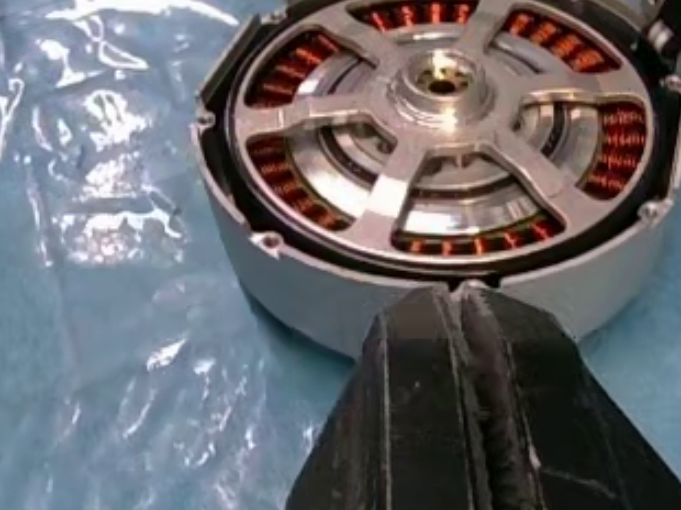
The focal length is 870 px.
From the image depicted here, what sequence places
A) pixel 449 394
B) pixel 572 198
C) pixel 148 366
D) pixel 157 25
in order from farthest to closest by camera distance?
pixel 157 25 → pixel 148 366 → pixel 572 198 → pixel 449 394

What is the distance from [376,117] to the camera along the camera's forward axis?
0.163 m

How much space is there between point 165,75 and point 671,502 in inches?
7.28

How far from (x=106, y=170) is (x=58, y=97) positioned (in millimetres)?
32

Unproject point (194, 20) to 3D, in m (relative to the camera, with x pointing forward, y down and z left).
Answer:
(0.239, -0.064, 0.040)

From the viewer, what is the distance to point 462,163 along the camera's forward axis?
0.515 ft

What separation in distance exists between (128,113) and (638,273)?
5.07 inches

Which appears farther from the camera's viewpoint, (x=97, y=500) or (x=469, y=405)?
(x=97, y=500)

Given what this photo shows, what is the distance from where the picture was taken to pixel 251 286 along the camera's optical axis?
163 millimetres

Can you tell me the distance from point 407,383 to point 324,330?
0.267 ft

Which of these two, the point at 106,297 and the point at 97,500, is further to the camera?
the point at 106,297

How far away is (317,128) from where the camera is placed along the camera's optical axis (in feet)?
0.539

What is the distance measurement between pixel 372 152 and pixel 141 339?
0.059 m

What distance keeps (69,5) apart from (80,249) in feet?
0.306

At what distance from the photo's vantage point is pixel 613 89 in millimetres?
163

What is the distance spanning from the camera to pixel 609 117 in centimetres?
16.1

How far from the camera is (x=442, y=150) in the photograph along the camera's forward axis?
6.23 inches

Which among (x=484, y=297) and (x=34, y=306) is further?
(x=34, y=306)

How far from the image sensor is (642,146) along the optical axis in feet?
0.505

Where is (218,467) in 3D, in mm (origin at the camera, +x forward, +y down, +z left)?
(156, 38, 22)

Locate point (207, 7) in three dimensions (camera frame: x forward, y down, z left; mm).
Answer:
(243, -69, 37)

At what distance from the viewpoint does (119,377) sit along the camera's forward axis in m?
0.168

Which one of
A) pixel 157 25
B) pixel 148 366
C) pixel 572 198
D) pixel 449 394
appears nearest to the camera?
pixel 449 394
